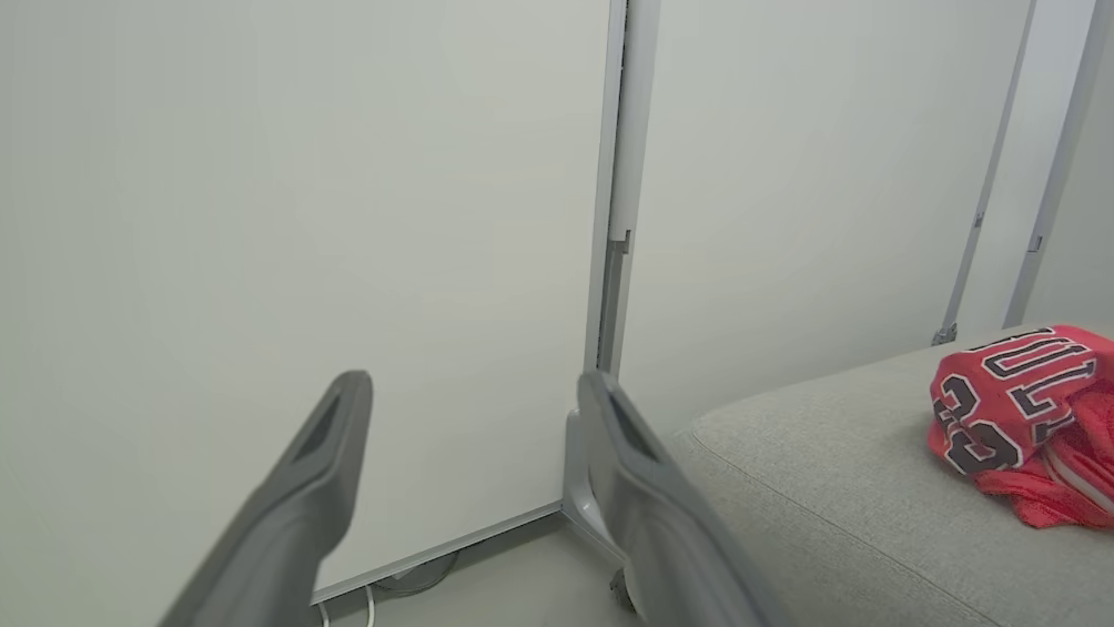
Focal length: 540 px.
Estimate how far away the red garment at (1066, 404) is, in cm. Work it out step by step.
True size ≈ 14.5 cm
Edge pixels: (1066, 326), (1066, 522)
Size in the image = 522 − 326 = 196 px
Distance from the camera = focal length × true size / size in the image = 540 × 14.5 / 196 = 39.9 cm
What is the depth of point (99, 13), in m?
0.425
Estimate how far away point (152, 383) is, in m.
0.531
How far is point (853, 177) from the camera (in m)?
0.975
